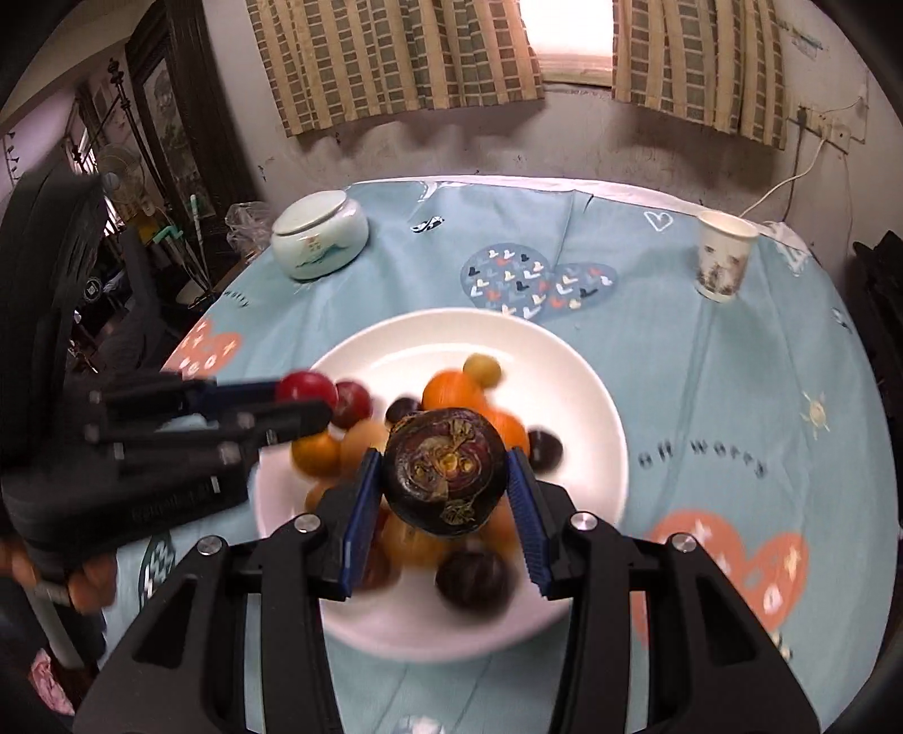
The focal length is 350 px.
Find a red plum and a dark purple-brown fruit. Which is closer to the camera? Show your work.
Red plum: at (306, 388), depth ≈ 15.7 cm
Dark purple-brown fruit: at (445, 472), depth ≈ 10.7 cm
Depths: 10.7 < 15.7
Closer: dark purple-brown fruit
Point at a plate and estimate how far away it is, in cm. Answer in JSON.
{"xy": [569, 373], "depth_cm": 23.3}
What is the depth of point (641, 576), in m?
0.061
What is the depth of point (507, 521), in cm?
17.4
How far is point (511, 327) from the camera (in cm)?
26.4
